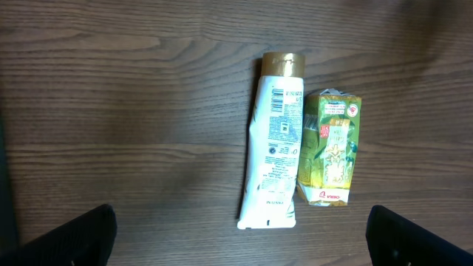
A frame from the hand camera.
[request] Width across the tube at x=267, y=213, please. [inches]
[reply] Somewhere near 2.3 inches.
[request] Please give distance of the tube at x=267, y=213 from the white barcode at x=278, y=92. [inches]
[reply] They're about 5.6 inches apart.
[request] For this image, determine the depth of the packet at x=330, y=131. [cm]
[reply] Maybe 26.0 centimetres.
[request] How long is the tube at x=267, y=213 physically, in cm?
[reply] My estimate is 20.4 centimetres.
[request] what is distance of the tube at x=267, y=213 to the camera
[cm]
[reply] About 28.6 centimetres from the camera.
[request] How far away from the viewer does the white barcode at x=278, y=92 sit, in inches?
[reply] Looks like 10.1 inches.
